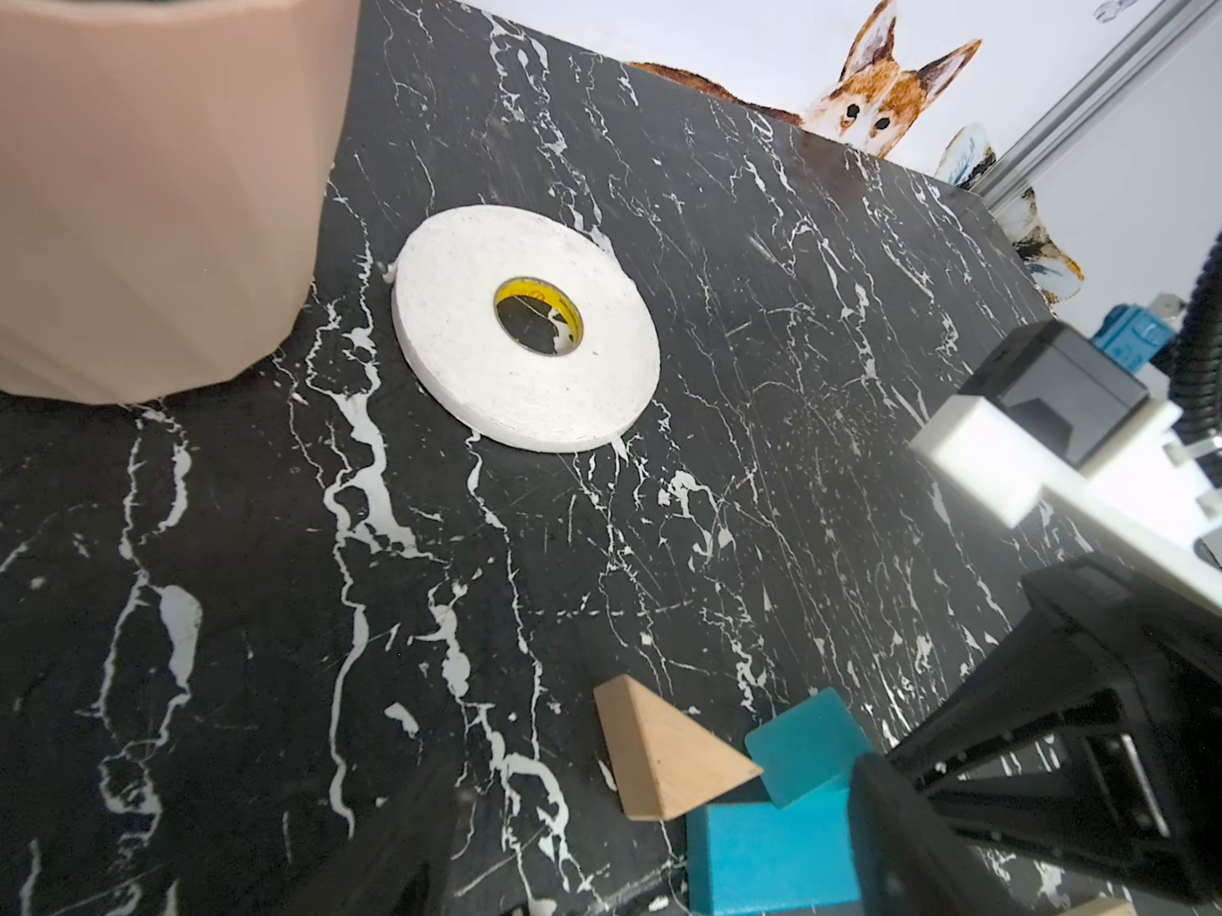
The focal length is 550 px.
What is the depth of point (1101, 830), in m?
0.15
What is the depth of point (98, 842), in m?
0.13
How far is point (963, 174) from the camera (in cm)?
66.4
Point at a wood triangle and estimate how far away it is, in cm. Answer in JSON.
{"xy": [665, 757], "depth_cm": 16.8}
